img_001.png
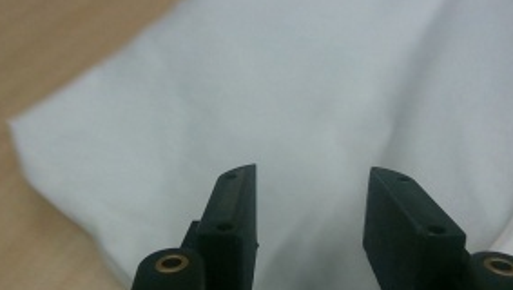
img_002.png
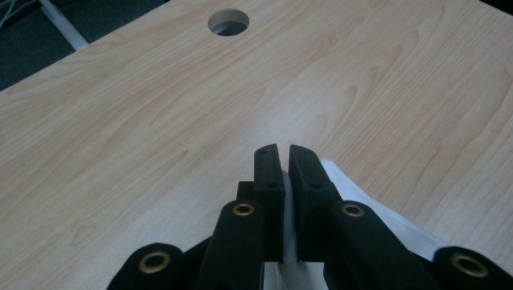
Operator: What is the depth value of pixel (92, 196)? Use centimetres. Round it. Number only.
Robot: 22
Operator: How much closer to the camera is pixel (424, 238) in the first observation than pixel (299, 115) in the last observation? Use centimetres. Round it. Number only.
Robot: 18
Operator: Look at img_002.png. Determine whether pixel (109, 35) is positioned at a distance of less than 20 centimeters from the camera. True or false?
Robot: False.
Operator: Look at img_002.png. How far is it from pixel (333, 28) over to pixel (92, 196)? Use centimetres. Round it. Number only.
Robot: 30
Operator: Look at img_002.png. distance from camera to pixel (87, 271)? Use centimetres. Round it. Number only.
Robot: 19
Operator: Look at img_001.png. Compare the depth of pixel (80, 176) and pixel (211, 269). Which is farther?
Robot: pixel (80, 176)
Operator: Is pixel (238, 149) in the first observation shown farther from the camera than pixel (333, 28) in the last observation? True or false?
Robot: False.
